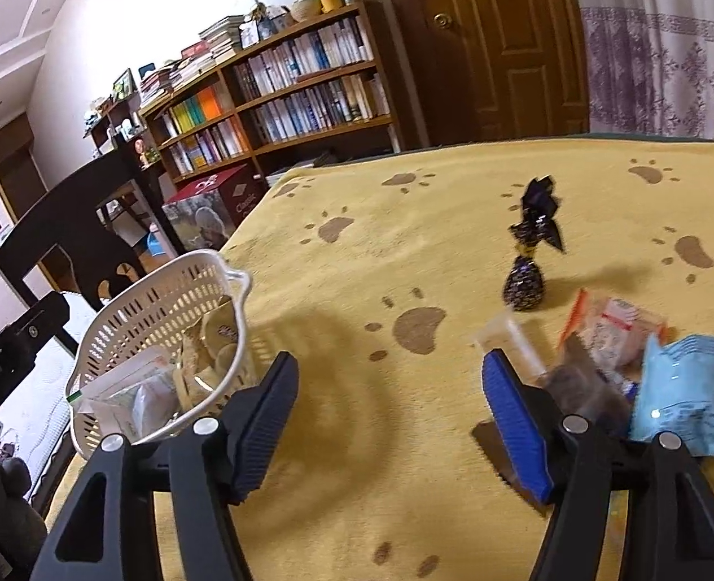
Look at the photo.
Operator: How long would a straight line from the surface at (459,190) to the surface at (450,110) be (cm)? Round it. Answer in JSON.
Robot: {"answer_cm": 132}
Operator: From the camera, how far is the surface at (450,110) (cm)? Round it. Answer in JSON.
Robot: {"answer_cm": 142}
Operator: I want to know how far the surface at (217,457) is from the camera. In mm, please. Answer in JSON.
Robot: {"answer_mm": 71}
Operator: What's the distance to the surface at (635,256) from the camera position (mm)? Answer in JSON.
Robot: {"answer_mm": 214}
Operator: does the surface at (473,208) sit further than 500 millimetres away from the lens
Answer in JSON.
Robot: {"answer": false}
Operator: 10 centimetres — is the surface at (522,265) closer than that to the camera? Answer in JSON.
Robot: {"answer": false}
